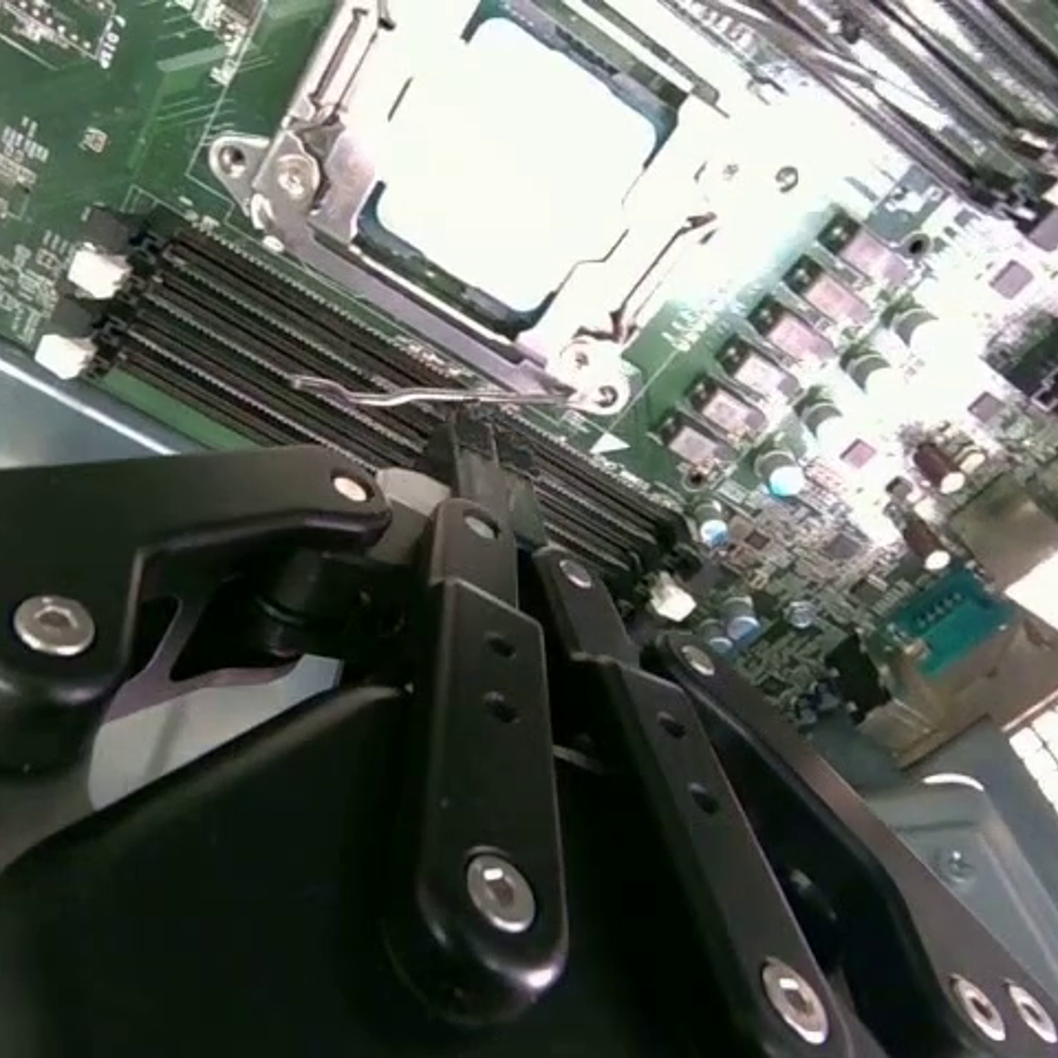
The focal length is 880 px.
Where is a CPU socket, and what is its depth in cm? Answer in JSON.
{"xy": [486, 166], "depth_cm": 16.4}
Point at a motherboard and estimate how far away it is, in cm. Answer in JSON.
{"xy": [765, 263], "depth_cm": 18.0}
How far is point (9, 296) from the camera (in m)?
0.192
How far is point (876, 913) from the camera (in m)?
0.086
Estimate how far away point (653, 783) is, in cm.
8.2
